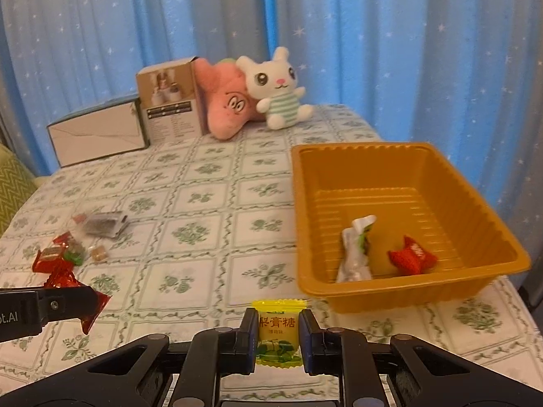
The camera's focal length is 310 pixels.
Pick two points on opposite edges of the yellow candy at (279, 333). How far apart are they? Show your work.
Real span ≈ 3.2 cm
Opposite edges: (279, 299), (279, 367)
Span in the image = 367 - 299 = 68 px
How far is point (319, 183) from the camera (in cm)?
43.8
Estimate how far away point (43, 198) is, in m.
0.534
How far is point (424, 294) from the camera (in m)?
0.252
